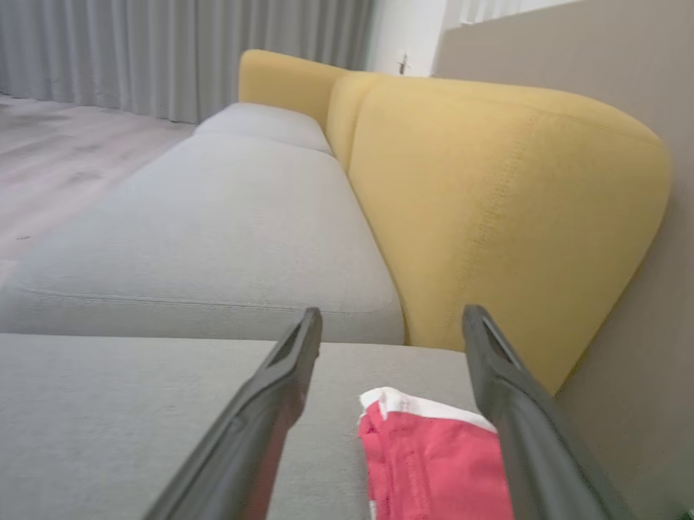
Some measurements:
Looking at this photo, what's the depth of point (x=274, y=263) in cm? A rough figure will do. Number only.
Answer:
56
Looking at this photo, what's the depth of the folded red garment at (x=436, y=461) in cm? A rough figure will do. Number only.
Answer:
21
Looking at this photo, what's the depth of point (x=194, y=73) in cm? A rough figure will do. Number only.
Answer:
318
